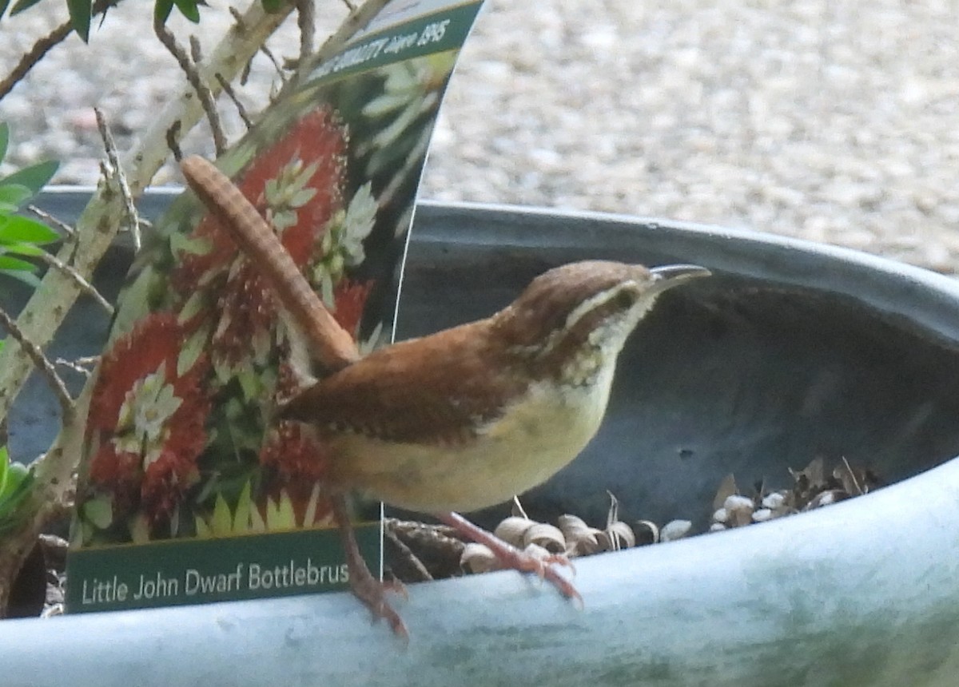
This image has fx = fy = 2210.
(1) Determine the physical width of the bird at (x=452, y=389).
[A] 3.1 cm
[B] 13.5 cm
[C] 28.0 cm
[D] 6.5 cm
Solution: D
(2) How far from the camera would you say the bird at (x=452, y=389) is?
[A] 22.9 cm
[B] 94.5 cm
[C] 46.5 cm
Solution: C
